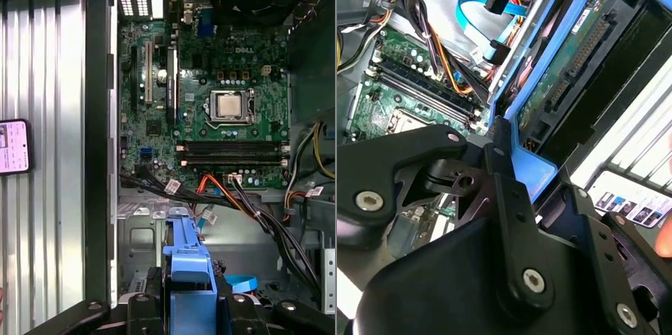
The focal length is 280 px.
The surface at 186,202 lies at roughly 33.9 centimetres from the camera.
The depth of the surface at 217,192 is 35.5 centimetres.
Seen from the camera, of the surface at 319,290 and the surface at 289,29 the further one is the surface at 289,29.
The camera is separated from the surface at 331,68 by 31.0 centimetres.
